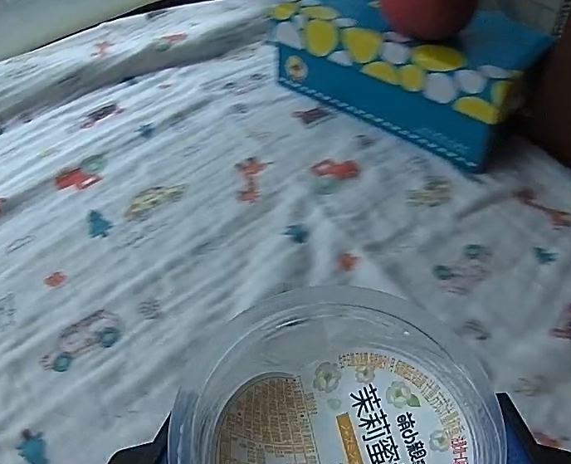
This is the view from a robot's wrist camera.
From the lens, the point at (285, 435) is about 10.4 centimetres away.
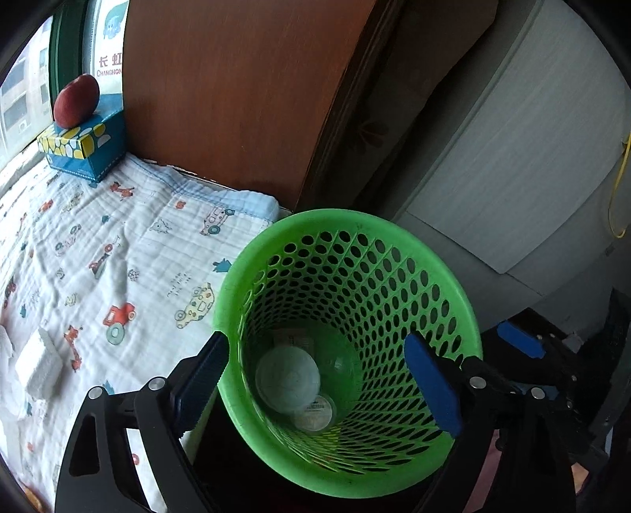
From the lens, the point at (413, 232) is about 55.6 centimetres away.
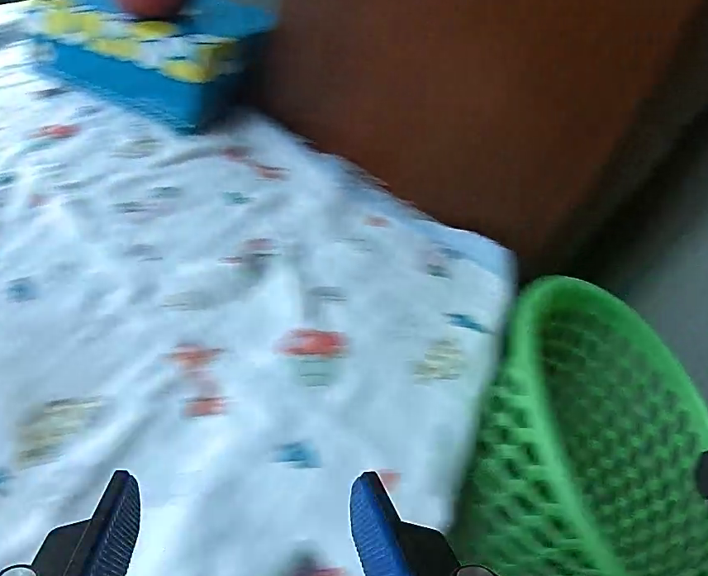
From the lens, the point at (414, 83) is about 39.8 centimetres away.
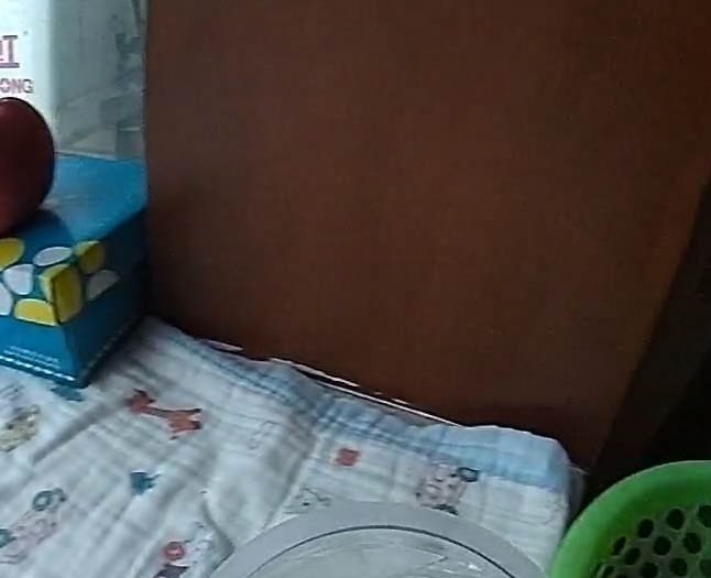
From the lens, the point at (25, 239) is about 38.9 centimetres away.
